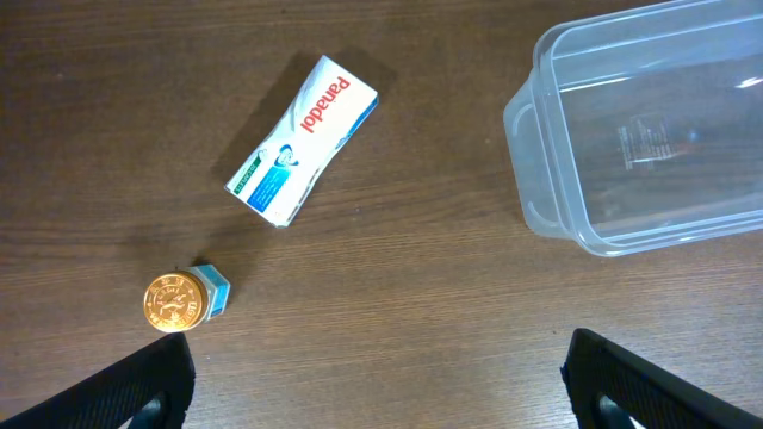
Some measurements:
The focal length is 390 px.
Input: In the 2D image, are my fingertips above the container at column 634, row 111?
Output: no
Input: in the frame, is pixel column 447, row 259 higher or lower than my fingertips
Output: higher
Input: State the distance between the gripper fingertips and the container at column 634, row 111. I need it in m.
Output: about 0.322 m
